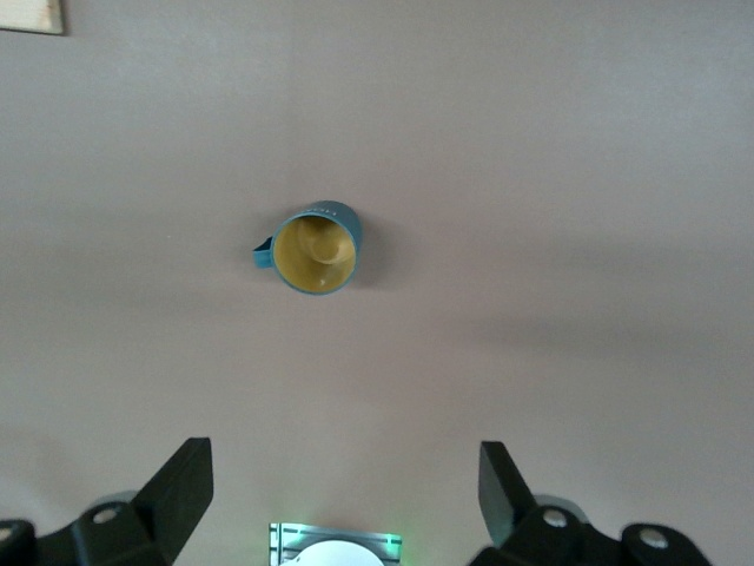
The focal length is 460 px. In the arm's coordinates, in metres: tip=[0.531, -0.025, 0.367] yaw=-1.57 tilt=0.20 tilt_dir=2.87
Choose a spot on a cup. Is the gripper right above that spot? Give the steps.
Cup: at (313, 249)
Going straight down, the gripper lands at: (384, 237)
Error right in the picture ~ -0.082 m
Error up in the picture ~ -0.013 m
Picture right, in the arm's axes = (cos(yaw), sin(yaw)) = (cos(-1.57), sin(-1.57)) = (0.001, -1.000)
Picture up, in the arm's axes = (-sin(yaw), cos(yaw)) = (1.000, 0.001)
Move = error right * picture right + error up * picture up = -0.082 * (0.001, -1.000) + (-0.013) * (1.000, 0.001) = (-0.013, 0.082) m
Goal = tip + move = (0.531, -0.025) + (-0.013, 0.082) = (0.518, 0.057) m
Length of the move = sqrt((-0.013)**2 + 0.082**2) = 0.083 m
Lined up (within 0.02 m)? 0.083 >= 0.02, so no
